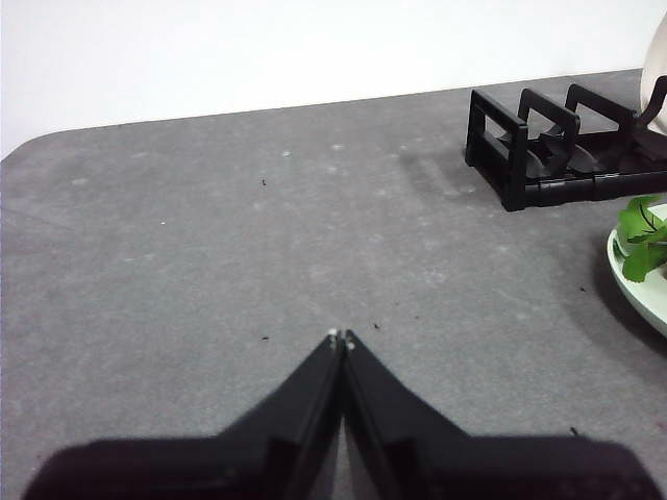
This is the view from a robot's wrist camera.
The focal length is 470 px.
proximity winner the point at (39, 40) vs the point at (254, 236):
The point at (254, 236)
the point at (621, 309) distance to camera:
31.6 centimeters
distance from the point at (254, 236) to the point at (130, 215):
14.5 centimeters
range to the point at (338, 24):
71.5 centimeters
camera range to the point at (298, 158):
57.3 centimeters
